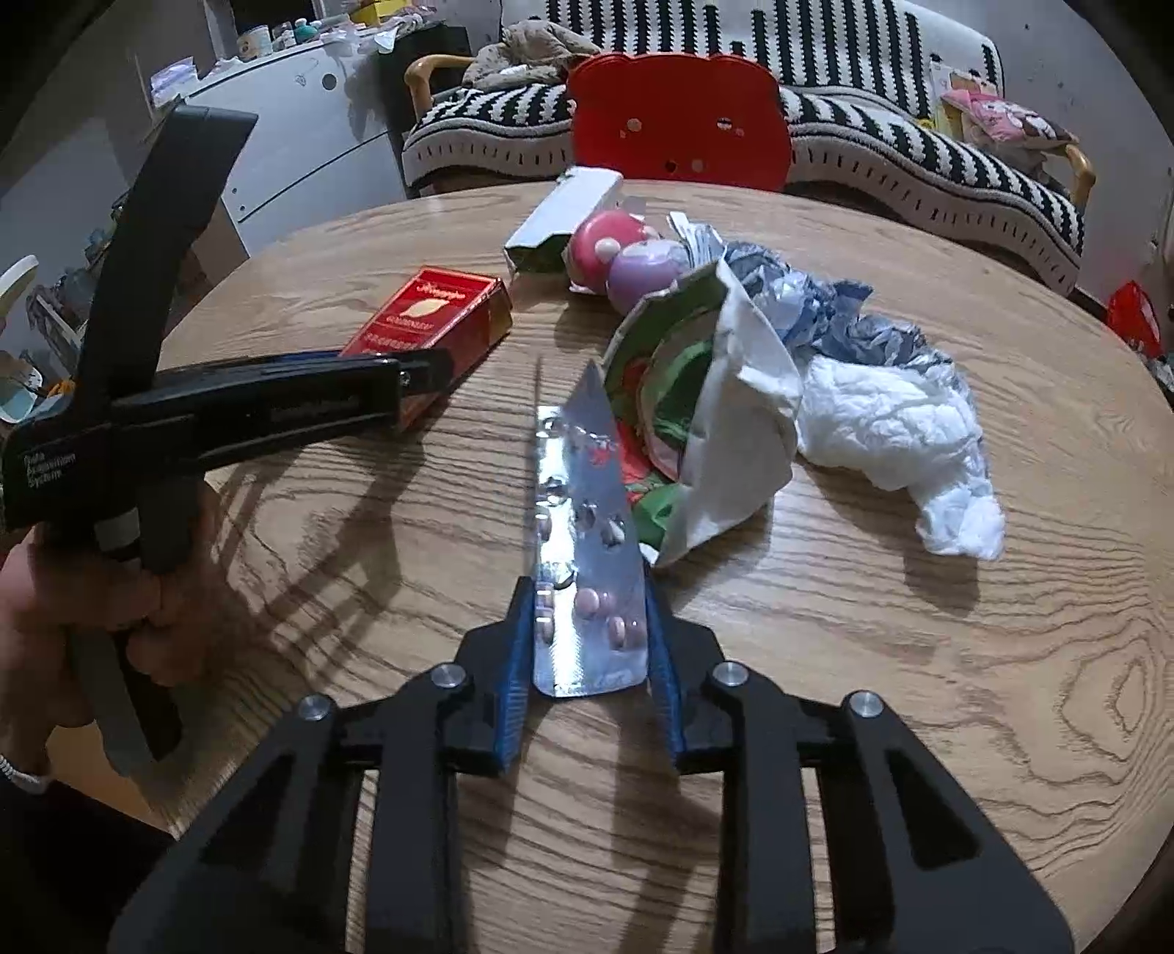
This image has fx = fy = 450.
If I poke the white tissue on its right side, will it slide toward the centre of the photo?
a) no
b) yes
b)
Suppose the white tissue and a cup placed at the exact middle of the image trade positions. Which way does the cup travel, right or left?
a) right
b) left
a)
